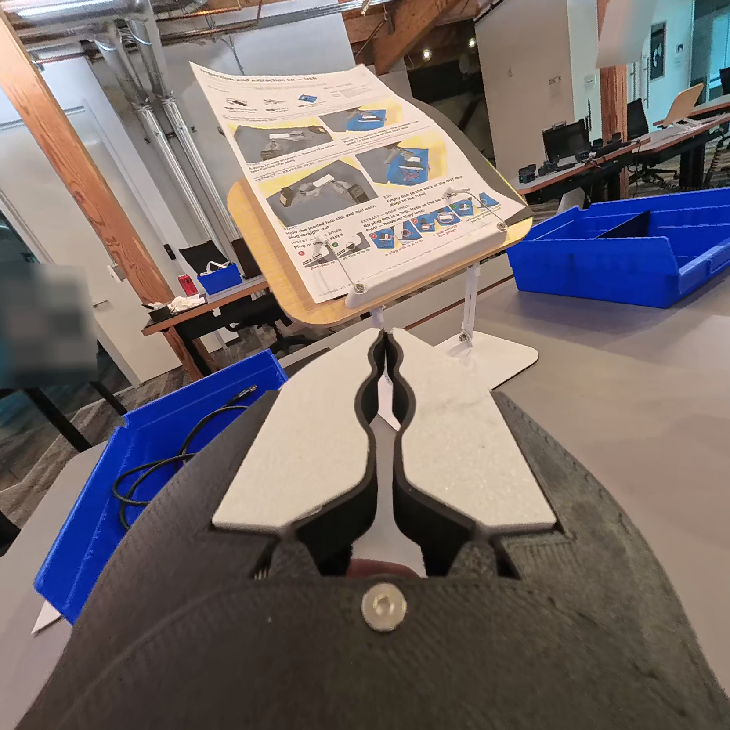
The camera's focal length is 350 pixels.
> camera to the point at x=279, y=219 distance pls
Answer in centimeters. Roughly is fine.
Approx. 42 cm
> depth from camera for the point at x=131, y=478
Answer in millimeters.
Approx. 420 mm
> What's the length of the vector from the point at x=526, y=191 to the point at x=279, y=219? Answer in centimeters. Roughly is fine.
Approx. 229 cm
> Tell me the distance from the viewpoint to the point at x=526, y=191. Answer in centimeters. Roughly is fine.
Approx. 217 cm
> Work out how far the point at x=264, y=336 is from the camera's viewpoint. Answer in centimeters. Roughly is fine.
Approx. 405 cm
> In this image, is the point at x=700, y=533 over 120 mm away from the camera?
Yes
